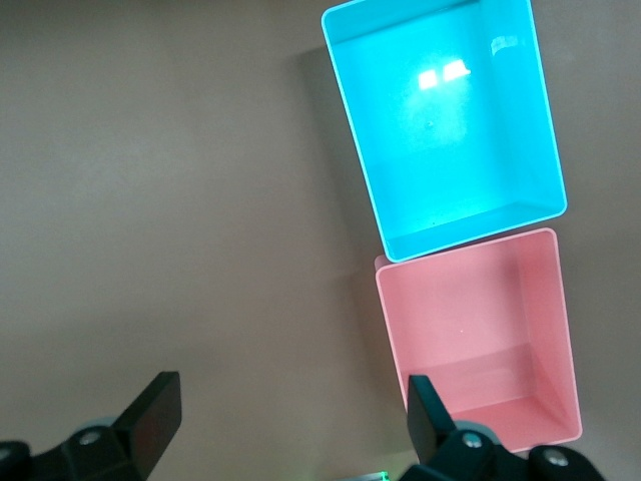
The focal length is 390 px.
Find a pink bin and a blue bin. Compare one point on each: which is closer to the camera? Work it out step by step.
Pink bin: at (477, 318), depth ≈ 62.1 cm
Blue bin: at (442, 82), depth ≈ 55.9 cm
Compare the depths: 55.9 < 62.1
Closer: blue bin
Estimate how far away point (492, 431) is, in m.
0.60
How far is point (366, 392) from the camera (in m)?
0.65
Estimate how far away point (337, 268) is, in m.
0.61
